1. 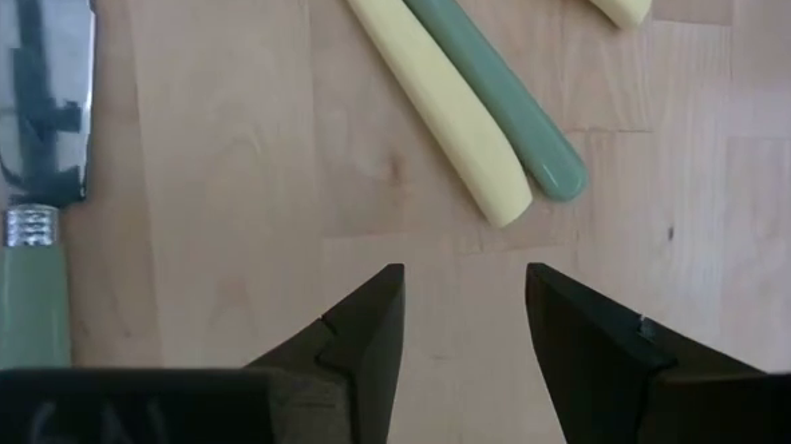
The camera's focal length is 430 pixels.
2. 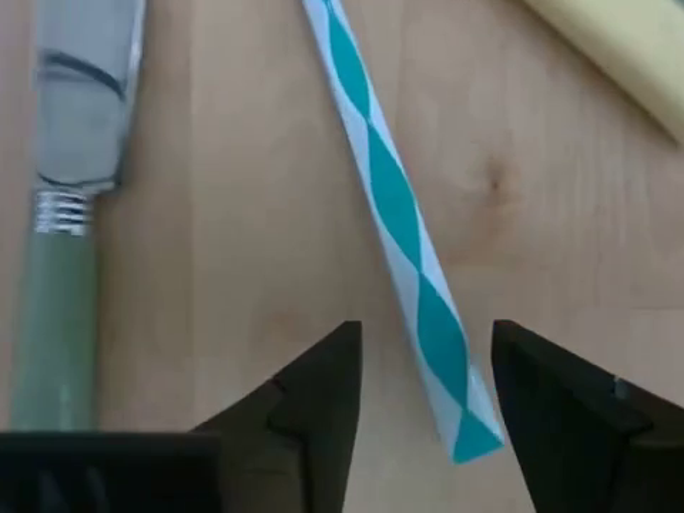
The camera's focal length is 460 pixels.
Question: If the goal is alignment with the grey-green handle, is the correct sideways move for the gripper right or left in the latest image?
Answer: left

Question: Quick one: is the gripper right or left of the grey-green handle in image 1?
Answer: left

